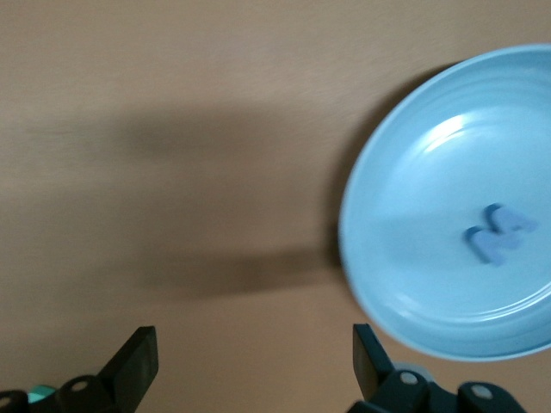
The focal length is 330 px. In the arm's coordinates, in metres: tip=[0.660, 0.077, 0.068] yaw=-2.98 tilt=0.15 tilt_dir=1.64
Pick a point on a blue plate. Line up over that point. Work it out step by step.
Blue plate: at (405, 284)
Going straight down, the gripper lands at: (262, 268)
Error right in the picture ≈ 0.099 m
Error up in the picture ≈ -0.011 m
Picture right, in the arm's axes = (cos(yaw), sin(yaw)) = (cos(-2.98), sin(-2.98)) = (-0.987, -0.161)
Picture up, in the arm's axes = (-sin(yaw), cos(yaw)) = (0.161, -0.987)
Move = error right × picture right + error up × picture up = 0.099 × (-0.987, -0.161) + (-0.011) × (0.161, -0.987) = (-0.099, -0.005) m
Goal = tip + move = (0.660, 0.077) + (-0.099, -0.005) = (0.561, 0.072) m
Distance to move = √((-0.099)² + (-0.005)²) = 0.099 m
Lined up before moving (within 0.02 m)? 0.099 ≥ 0.02, so no
